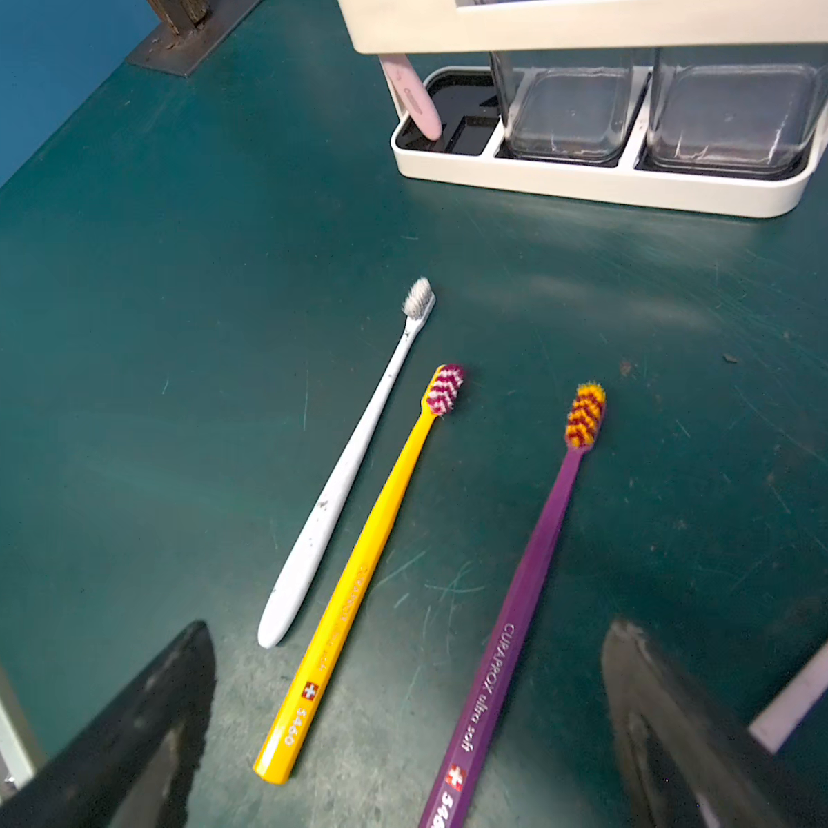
Is the gripper to the left of the purple toothbrush seen at x=530, y=573 in the image?
Yes
How far must I push the gripper forward so the fingertips line up with the purple toothbrush seen at x=530, y=573?
7.4 centimetres
